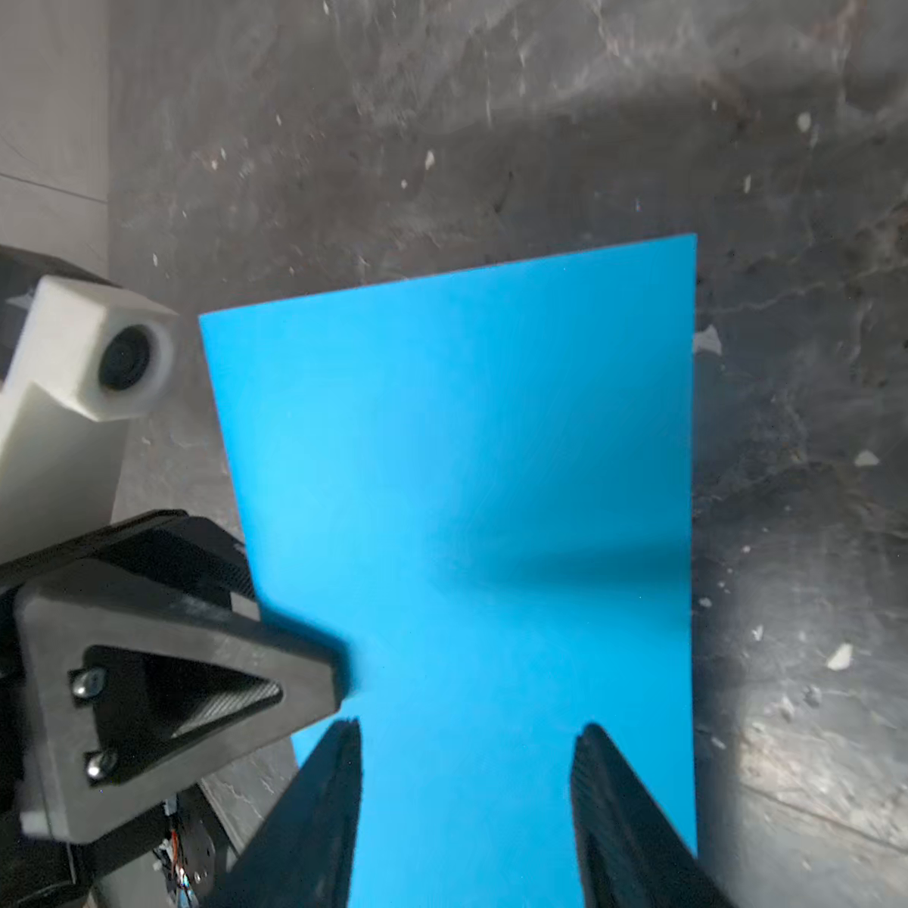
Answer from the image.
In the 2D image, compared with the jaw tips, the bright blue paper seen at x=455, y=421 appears higher.
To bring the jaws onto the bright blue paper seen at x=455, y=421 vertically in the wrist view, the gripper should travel 42 millimetres up.
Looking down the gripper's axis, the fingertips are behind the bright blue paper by 45 millimetres.
